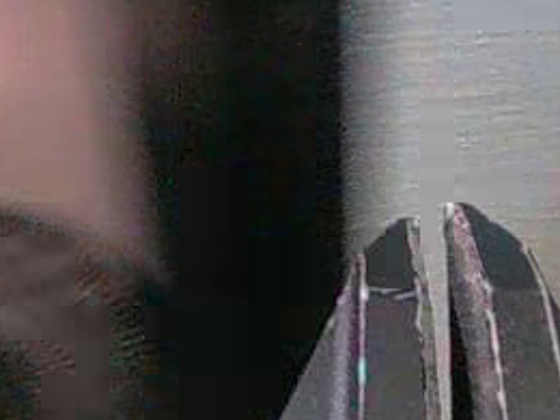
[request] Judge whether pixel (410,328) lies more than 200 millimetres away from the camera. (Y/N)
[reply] N.
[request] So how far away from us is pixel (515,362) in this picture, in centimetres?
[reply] Around 7.7 centimetres.
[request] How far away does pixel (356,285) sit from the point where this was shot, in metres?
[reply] Roughly 0.092 metres.
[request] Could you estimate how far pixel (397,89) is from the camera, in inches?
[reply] Depth: 11.6 inches.
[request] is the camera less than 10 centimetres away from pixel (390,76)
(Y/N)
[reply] N.
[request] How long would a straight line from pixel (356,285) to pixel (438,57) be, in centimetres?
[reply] Approximately 21.4 centimetres.
